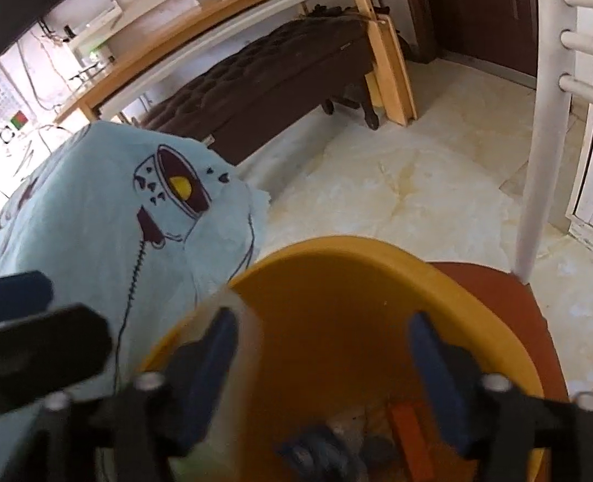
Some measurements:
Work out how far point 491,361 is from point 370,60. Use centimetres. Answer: 122.4cm
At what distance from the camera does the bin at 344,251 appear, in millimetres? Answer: 200mm
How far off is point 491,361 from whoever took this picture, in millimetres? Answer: 128mm
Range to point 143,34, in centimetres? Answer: 116.4cm
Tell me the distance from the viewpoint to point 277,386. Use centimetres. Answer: 28.9cm
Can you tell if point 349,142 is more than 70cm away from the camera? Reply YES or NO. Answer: YES
